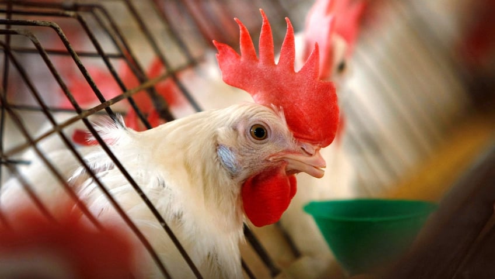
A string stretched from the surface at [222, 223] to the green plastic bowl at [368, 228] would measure 110 mm.
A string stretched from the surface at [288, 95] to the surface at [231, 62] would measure 49 mm.
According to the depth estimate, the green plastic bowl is 494 mm from the camera.
